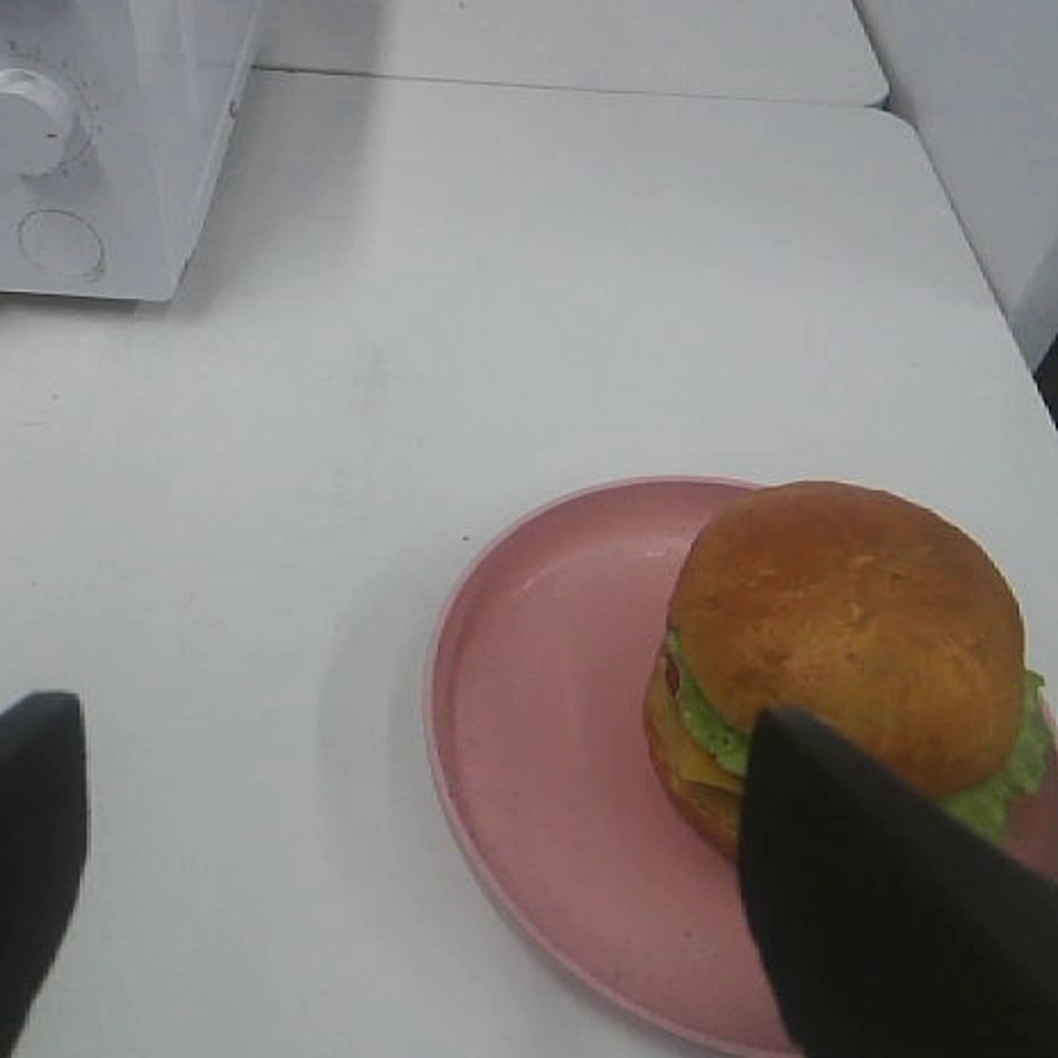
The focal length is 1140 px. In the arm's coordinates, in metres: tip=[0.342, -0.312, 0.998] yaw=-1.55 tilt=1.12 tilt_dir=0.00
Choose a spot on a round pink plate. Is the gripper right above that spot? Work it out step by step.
Round pink plate: pixel (541, 753)
Going straight down, the gripper lands: below the picture
Error right in the picture ≈ 0.056 m
Error up in the picture ≈ 0.138 m
Picture right, in the arm's axes = (cos(yaw), sin(yaw)) = (cos(-1.55), sin(-1.55)) = (0.021, -1.000)
Picture up, in the arm's axes = (-sin(yaw), cos(yaw)) = (1.000, 0.021)
Move = error right × picture right + error up × picture up = 0.056 × (0.021, -1.000) + 0.138 × (1.000, 0.021) = (0.139, -0.053) m
Target = tip + move = (0.342, -0.312) + (0.139, -0.053) = (0.481, -0.365) m
Length of the move = √(0.139² + (-0.053)²) = 0.149 m
Lined up (within 0.02 m)? 0.149 ≥ 0.02, so no
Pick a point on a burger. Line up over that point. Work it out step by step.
Burger: pixel (847, 650)
Going straight down, the gripper lands: below the picture
Error right in the picture ≈ 0.124 m
Error up in the picture ≈ 0.118 m
Picture right, in the arm's axes = (cos(yaw), sin(yaw)) = (cos(-1.55), sin(-1.55)) = (0.021, -1.000)
Picture up, in the arm's axes = (-sin(yaw), cos(yaw)) = (1.000, 0.021)
Move = error right × picture right + error up × picture up = 0.124 × (0.021, -1.000) + 0.118 × (1.000, 0.021) = (0.121, -0.122) m
Target = tip + move = (0.342, -0.312) + (0.121, -0.122) = (0.463, -0.434) m
Length of the move = √(0.121² + (-0.122)²) = 0.172 m
Lined up to begin with (within 0.02 m)? 0.172 ≥ 0.02, so no
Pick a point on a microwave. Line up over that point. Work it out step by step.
Microwave: pixel (74, 90)
Going straight down, the gripper lands: below the picture
Error right in the picture ≈ -0.122 m
Error up in the picture ≈ 0.352 m
Picture right, in the arm's axes = (cos(yaw), sin(yaw)) = (cos(-1.55), sin(-1.55)) = (0.021, -1.000)
Picture up, in the arm's axes = (-sin(yaw), cos(yaw)) = (1.000, 0.021)
Move = error right × picture right + error up × picture up = -0.122 × (0.021, -1.000) + 0.352 × (1.000, 0.021) = (0.349, 0.129) m
Target = tip + move = (0.342, -0.312) + (0.349, 0.129) = (0.691, -0.183) m
Length of the move = √(0.349² + 0.129²) = 0.372 m
Lined up to begin with (within 0.02 m)? 0.372 ≥ 0.02, so no
